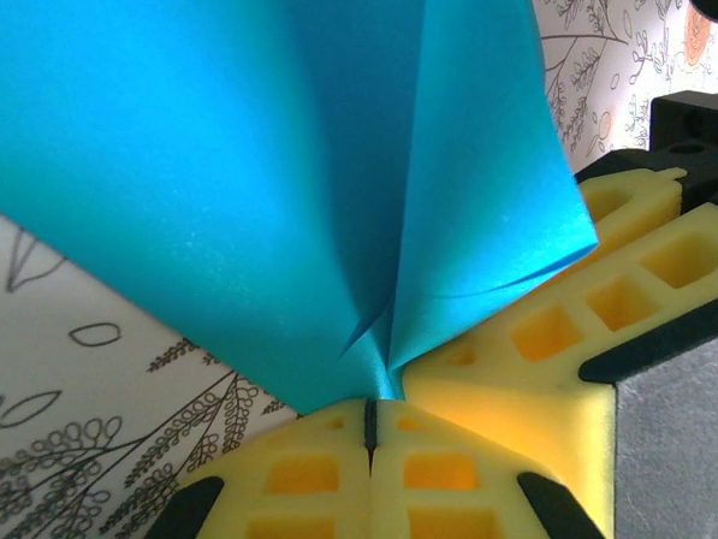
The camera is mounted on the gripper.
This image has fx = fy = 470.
What would it take, sideways and vertically, for the arm to point at the teal paper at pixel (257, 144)? Roughly is fine. -> The offset is 2 centimetres left and 6 centimetres up.
Let me know the depth of the teal paper. Roughly is fine. -> Somewhere near 7 centimetres.
